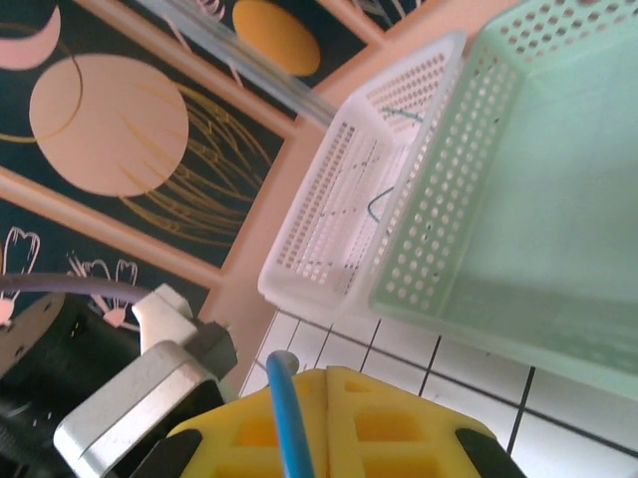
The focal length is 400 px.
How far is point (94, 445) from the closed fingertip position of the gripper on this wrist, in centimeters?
6.7

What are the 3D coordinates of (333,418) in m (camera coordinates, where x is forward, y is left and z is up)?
(0.067, -0.002, -0.030)

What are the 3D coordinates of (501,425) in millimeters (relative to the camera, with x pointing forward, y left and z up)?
(298, -140, -140)

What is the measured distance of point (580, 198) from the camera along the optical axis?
32.7 cm

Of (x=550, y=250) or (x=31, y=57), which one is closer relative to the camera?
(x=550, y=250)

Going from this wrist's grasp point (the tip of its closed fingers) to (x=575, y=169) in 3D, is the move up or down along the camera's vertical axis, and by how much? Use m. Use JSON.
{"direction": "up", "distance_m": 0.099}

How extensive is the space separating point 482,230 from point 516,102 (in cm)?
16.1

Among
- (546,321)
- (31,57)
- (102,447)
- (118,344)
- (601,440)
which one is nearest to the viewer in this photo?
(102,447)

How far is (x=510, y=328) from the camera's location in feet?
1.07

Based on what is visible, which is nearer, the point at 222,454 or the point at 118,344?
the point at 222,454

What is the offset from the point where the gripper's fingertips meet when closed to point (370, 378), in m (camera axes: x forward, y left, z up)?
(-0.011, -0.009, 0.006)

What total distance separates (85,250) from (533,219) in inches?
26.81

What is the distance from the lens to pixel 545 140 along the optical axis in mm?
385

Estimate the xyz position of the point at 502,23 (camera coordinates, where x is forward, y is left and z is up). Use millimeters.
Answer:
(405, -191, 229)

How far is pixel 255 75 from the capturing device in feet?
2.62

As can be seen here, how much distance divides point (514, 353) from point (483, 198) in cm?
22.7

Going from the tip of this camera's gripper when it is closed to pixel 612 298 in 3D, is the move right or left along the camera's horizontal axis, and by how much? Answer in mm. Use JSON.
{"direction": "right", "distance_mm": 203}

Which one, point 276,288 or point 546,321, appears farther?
point 276,288

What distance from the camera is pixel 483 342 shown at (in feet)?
0.81

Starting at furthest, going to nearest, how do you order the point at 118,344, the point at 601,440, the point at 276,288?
the point at 276,288 → the point at 601,440 → the point at 118,344

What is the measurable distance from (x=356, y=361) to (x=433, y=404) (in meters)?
0.42

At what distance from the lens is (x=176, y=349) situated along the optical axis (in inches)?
4.92

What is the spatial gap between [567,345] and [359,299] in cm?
16.4

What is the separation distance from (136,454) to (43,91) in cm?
74.4

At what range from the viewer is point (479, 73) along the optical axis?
1.377ft

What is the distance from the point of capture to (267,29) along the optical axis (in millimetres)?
701

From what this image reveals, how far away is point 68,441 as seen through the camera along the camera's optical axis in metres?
0.11
